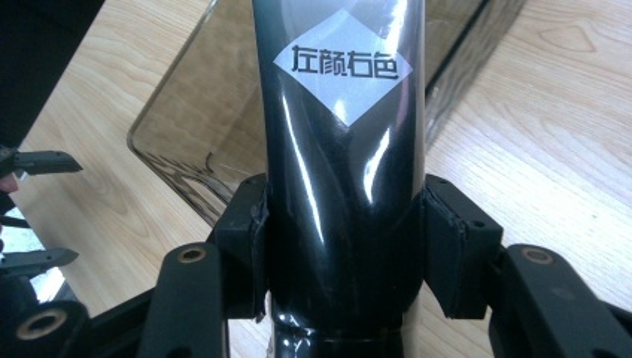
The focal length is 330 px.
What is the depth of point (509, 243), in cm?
18.6
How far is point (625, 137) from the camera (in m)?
0.175
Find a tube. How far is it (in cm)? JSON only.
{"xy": [340, 48], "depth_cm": 7.3}
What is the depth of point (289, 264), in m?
0.077
